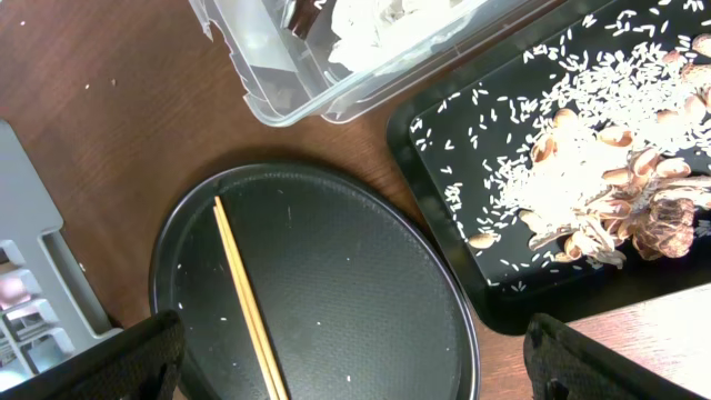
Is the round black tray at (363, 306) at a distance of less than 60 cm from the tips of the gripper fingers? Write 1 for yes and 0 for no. 1
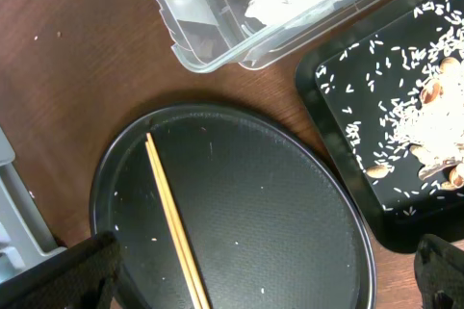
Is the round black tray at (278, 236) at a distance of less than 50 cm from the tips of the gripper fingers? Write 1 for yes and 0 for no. 1
